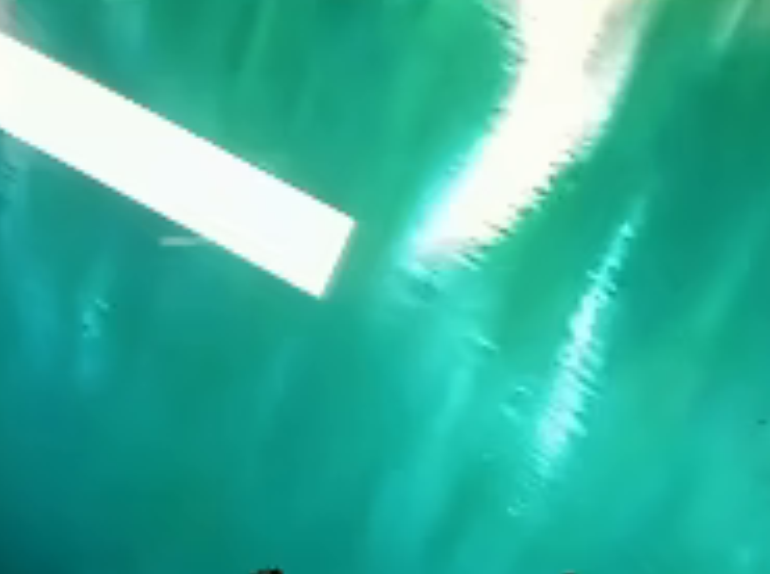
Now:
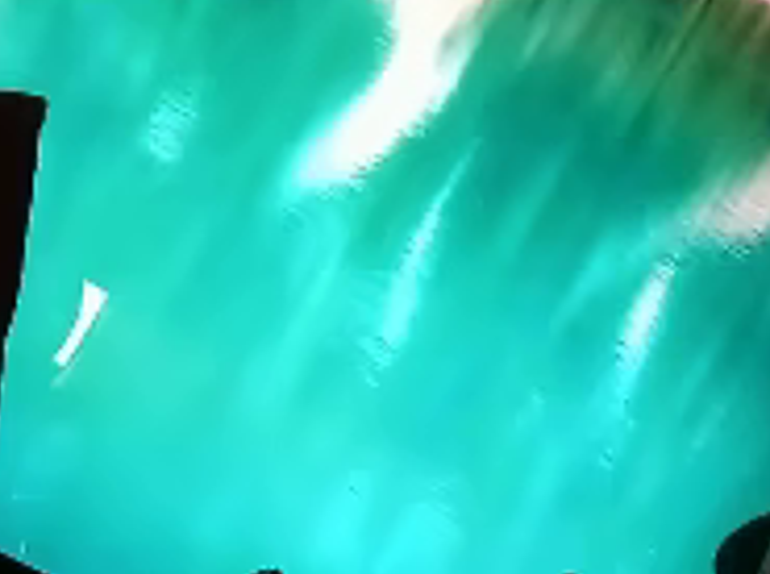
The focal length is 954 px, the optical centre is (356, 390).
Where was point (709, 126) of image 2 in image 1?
out of view
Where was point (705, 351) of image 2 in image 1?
out of view
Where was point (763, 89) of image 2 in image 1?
out of view
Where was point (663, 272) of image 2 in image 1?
out of view
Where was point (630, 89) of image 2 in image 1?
out of view
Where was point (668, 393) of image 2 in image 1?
out of view
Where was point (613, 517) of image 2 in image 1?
out of view
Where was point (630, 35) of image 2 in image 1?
out of view
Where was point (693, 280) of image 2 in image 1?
out of view
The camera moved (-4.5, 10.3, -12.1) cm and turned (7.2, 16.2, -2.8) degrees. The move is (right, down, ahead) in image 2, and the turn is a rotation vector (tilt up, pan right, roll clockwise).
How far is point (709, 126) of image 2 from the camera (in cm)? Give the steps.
Same point in image 1: out of view, so can't triangulate
Depth ≈ 45.2 cm
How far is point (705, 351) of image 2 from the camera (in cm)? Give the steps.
Same point in image 1: out of view, so can't triangulate
Depth ≈ 46.7 cm
